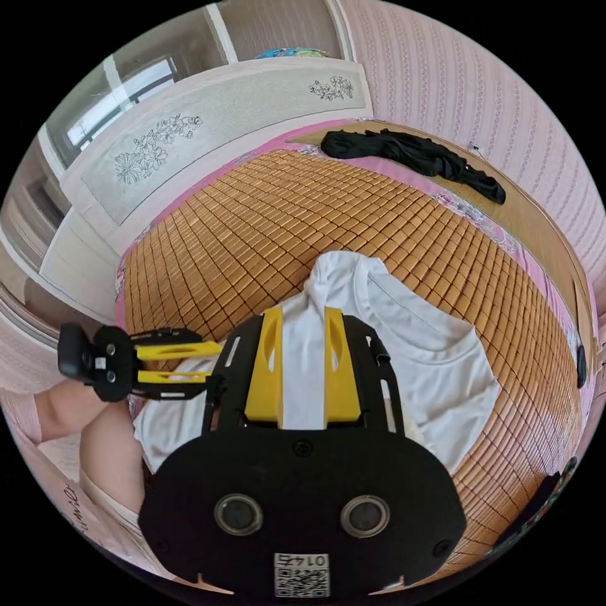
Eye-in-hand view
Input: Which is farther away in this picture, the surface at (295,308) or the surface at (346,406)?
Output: the surface at (295,308)
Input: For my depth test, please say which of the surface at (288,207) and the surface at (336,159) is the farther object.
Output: the surface at (336,159)
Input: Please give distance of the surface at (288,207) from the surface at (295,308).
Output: 11.0 in
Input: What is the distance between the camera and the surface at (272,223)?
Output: 14.9 in
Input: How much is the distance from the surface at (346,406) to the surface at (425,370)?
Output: 8.4 in
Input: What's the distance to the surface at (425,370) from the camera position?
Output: 7.9 in
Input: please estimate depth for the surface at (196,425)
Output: 8.7 in
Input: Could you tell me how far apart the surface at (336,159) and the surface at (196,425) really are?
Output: 32.2 in
